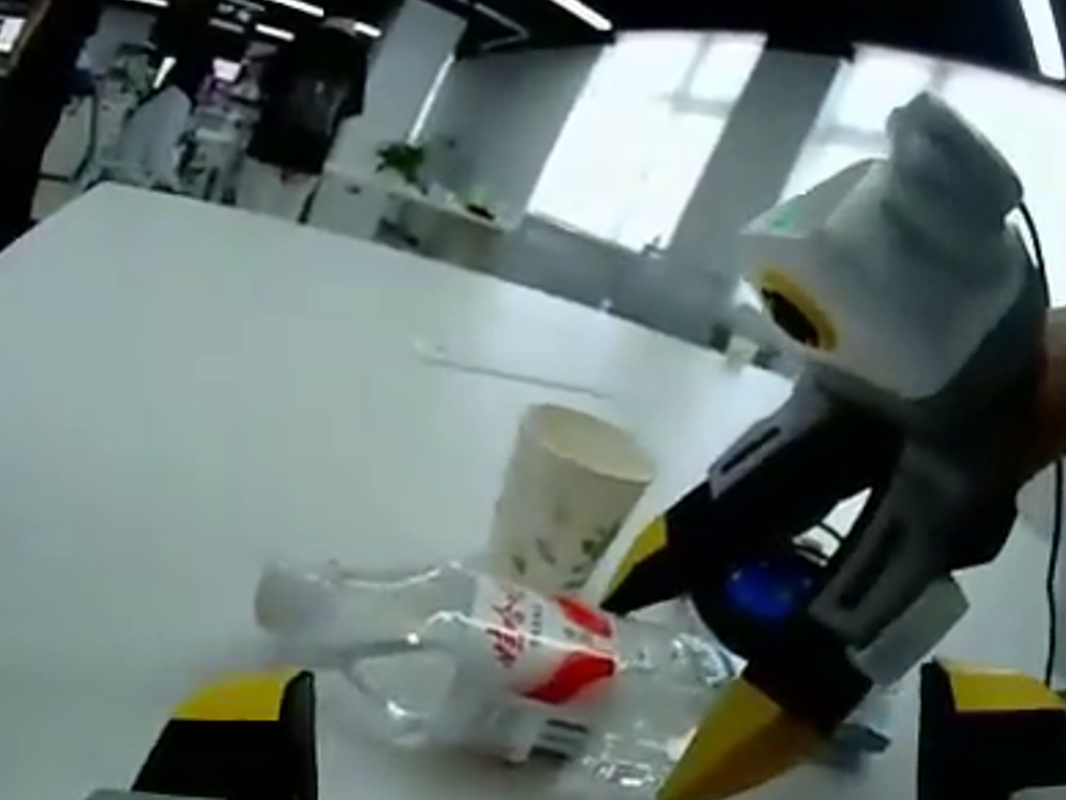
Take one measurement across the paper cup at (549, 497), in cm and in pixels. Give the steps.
Real size ≈ 5.6 cm
Edge pixels: (504, 482), (623, 522)
Apparent size = √((623 − 504)² + (522 − 482)²) = 126 px
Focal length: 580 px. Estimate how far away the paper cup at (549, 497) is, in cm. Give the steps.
Depth = focal length × real size / apparent size = 580 × 5.6 / 126 = 25.8 cm
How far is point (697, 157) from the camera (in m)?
3.322
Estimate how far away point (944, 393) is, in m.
0.124
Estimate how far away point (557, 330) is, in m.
0.938
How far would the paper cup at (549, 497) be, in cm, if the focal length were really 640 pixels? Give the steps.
Depth = focal length × real size / apparent size = 640 × 5.6 / 126 = 28.4 cm
